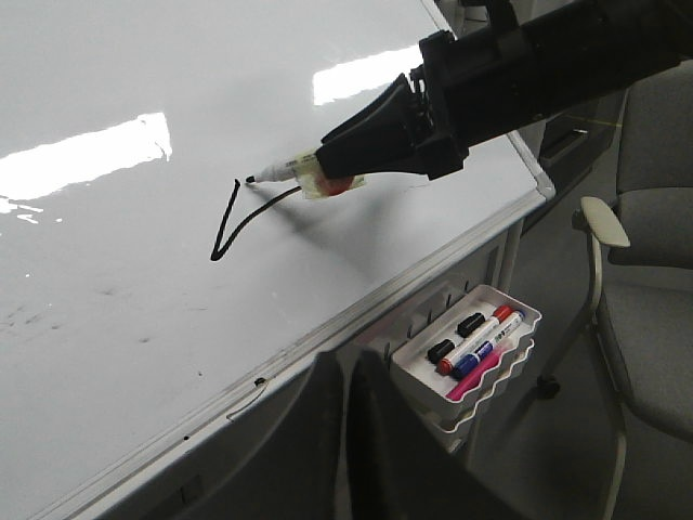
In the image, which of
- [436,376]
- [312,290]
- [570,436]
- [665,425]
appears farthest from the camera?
[570,436]

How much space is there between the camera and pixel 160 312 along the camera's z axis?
313 mm

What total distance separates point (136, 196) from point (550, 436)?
54.41 inches

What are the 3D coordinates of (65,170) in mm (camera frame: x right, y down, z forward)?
(-164, -39, 314)

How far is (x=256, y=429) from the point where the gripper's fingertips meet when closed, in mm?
257

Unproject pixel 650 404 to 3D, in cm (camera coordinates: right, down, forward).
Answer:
(50.8, 27.9, 90.5)

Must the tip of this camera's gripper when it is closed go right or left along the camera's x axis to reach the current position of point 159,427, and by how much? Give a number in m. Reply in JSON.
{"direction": "left", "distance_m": 0.101}

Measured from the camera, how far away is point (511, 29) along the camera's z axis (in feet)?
0.972

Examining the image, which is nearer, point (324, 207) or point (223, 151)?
point (223, 151)

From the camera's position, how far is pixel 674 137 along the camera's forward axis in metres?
1.035

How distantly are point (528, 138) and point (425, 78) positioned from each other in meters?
0.380

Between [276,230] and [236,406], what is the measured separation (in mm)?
125

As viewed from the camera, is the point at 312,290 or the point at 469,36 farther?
the point at 312,290

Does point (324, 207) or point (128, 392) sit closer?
point (128, 392)

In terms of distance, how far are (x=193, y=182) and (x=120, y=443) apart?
0.164m

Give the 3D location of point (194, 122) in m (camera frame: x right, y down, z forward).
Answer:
(-0.107, -0.081, 0.375)

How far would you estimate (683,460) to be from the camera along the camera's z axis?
1.355 meters

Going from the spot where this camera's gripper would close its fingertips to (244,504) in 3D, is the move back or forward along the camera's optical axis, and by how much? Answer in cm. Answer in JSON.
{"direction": "back", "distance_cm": 5.4}

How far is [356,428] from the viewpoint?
89 millimetres

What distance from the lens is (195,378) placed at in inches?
12.23

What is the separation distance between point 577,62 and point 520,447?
4.263 feet

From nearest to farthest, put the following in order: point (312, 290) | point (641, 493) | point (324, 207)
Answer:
point (312, 290), point (324, 207), point (641, 493)

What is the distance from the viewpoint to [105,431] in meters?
0.276

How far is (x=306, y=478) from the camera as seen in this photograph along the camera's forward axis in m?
0.068

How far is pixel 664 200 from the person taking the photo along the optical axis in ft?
3.500

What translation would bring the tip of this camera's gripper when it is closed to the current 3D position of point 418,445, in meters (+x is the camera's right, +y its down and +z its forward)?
(0.011, -0.003, -0.039)

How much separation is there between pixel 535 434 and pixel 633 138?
0.799 m
